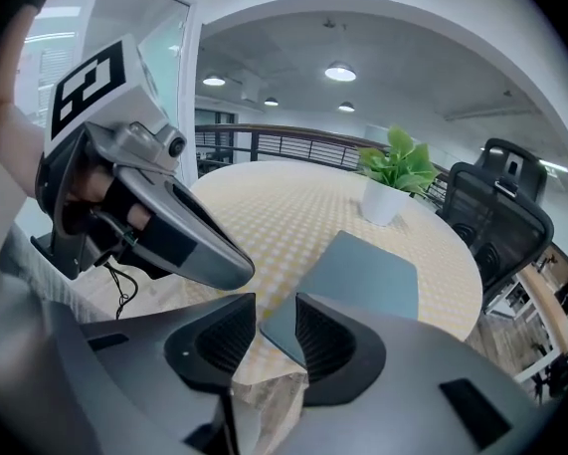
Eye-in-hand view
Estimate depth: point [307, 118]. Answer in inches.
Approx. 187.8 in.

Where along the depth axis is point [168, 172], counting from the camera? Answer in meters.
Approx. 0.105 m.

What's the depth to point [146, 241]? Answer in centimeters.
Approx. 5.9 cm.

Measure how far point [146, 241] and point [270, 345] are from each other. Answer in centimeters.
Approx. 12.7 cm.

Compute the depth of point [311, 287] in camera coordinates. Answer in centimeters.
Approx. 16.4 cm.

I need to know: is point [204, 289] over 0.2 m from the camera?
No.

